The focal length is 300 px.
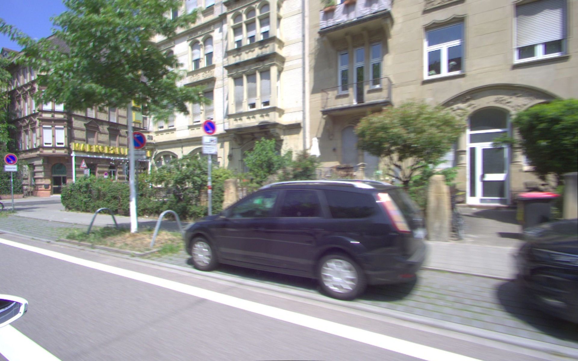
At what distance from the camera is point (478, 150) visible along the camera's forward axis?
12.0 meters

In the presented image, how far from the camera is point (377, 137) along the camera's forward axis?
795cm

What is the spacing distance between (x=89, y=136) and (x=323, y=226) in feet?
135

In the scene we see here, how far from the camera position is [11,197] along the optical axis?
101ft

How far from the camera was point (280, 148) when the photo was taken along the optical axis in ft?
54.4

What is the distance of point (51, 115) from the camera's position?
3216 cm

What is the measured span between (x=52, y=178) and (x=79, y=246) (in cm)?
3338

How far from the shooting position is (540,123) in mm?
7943

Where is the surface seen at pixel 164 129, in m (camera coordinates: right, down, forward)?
(-9.34, -4.08, 22.12)

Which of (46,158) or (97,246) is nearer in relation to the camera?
(97,246)

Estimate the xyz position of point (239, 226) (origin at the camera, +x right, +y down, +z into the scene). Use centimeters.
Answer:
(-79, 62, 473)

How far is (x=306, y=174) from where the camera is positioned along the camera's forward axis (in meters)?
9.96

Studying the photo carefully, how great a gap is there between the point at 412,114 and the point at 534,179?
6418 mm

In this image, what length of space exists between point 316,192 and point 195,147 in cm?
1750

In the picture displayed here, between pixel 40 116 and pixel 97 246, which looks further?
pixel 40 116

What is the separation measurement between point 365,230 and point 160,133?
2162 centimetres

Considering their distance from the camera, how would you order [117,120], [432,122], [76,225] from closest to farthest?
[432,122] < [76,225] < [117,120]

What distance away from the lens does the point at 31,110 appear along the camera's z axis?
34.9 m

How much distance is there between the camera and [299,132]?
1574cm

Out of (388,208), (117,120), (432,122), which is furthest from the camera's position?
(117,120)

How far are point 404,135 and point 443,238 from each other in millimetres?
2616

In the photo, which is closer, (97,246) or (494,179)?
(97,246)

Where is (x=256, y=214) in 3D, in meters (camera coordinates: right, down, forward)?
(-0.52, 0.43, 4.60)
